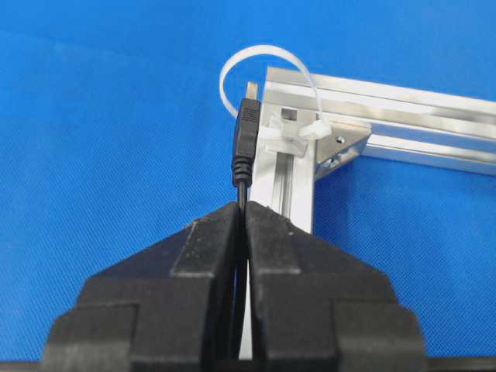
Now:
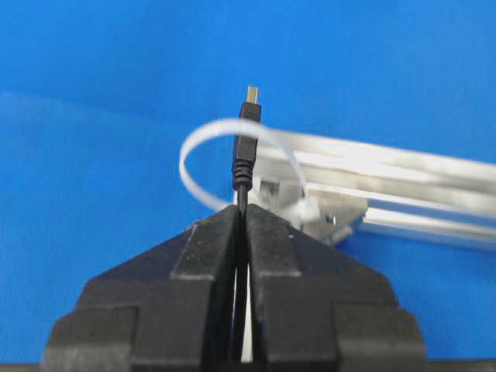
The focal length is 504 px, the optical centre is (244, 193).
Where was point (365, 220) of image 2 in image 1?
[369, 144]
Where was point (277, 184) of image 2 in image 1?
[296, 111]
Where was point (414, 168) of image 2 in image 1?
[411, 101]
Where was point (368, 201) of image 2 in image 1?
[372, 126]
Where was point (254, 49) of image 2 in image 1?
[276, 12]
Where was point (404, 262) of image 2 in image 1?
[402, 183]
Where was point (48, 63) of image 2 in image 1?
[100, 22]
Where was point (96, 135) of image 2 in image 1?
[142, 80]
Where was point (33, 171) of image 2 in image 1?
[91, 108]
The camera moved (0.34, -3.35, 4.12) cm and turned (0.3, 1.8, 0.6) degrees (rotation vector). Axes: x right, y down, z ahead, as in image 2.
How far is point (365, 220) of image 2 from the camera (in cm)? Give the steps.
Same point in image 1: (369, 144)
Lens distortion: small
Without the rotation = (369, 144) rotated by (-0.3, -1.8, -0.6) degrees = (352, 146)
Disparity in y = 146 - 220 = -74 px
Pixels from centre = 146 - 193 = -47 px
Depth = (focal length * move down - pixels from centre * move ahead) / disparity = (504 * (-3.35) - (-47) * 4.12) / (-74) = (-1688.4 - (-193.64)) / (-74) = -1494.76 / (-74) = 20.2 cm
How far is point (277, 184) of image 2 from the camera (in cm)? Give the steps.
Same point in image 1: (296, 111)
Lens distortion: small
Without the rotation = (296, 111) rotated by (-0.3, -1.8, -0.6) degrees = (279, 113)
Disparity in y = 113 - 184 = -71 px
Pixels from centre = 113 - 193 = -80 px
Depth = (focal length * move down - pixels from centre * move ahead) / disparity = (504 * (-3.35) - (-80) * 4.12) / (-71) = (-1688.4 - (-329.6)) / (-71) = -1358.8 / (-71) = 19.1 cm
